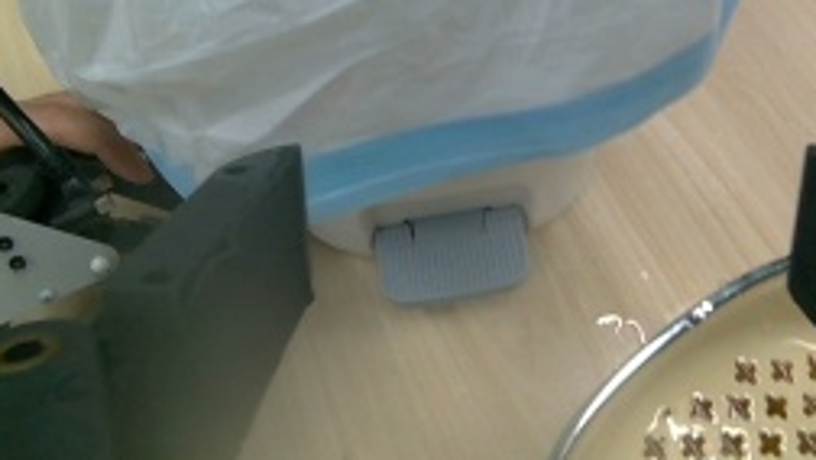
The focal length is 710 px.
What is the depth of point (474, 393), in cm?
31.3
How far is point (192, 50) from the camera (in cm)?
15.2
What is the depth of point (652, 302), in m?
0.33
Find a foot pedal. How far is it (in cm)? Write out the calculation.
Position in the image: (451, 251)
Endpoints: (379, 269), (526, 243)
Size in the image = √((526 − 379)² + (269 − 243)²) = 149 px
True size ≈ 6.7 cm
Depth = focal length × true size ÷ size in the image = 710 × 6.7 ÷ 149 = 31.9 cm
